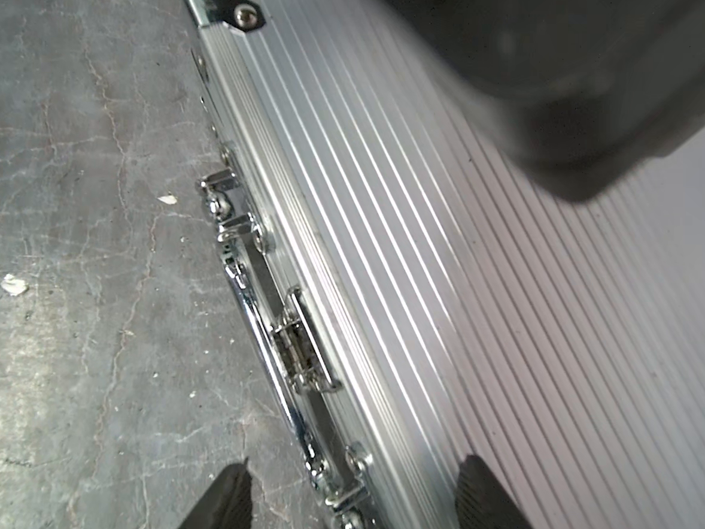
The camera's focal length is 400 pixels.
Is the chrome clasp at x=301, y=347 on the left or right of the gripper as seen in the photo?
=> My answer: left.
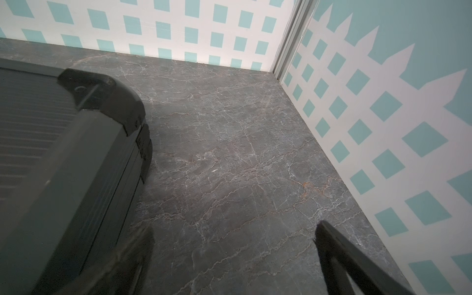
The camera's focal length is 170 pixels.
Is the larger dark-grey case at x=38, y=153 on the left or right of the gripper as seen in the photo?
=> My answer: left.
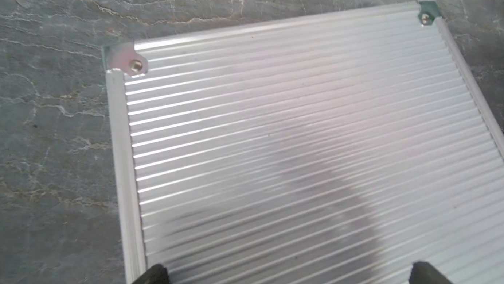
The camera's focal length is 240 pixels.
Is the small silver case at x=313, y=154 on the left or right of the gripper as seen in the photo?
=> My answer: right.
